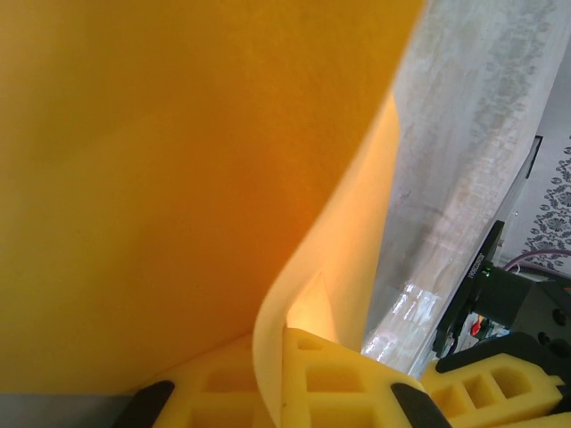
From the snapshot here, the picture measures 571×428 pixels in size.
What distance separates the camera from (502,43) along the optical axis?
7.20 inches

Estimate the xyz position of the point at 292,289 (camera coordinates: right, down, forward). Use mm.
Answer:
(3, 19, 90)

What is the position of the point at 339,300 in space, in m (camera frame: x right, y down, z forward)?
(0.022, 0.030, 0.127)

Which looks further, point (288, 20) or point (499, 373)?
point (499, 373)

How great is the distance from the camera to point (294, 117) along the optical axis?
7.6cm

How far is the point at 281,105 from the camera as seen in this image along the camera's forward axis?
7.3cm

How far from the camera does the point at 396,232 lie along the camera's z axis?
15.4 centimetres

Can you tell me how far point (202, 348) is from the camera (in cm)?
7.4

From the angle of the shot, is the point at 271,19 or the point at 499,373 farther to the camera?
the point at 499,373

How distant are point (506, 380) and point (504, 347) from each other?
11 mm

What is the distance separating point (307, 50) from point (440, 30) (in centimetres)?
7.1

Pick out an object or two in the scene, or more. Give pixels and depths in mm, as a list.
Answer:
- paper (178, 178): 63 mm

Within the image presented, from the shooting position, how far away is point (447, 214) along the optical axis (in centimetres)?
22.1

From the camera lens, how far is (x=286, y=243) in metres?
0.085

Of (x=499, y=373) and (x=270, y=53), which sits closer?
(x=270, y=53)

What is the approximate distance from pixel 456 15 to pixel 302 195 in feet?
0.310

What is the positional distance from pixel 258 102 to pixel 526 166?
640 millimetres

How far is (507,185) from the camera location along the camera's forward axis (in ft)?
1.414
